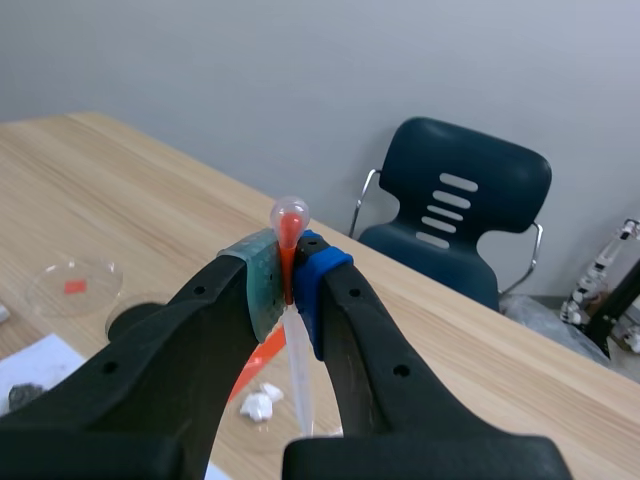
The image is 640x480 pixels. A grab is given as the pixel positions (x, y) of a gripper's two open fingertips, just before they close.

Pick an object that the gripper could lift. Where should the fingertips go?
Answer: [[243, 440], [277, 377]]

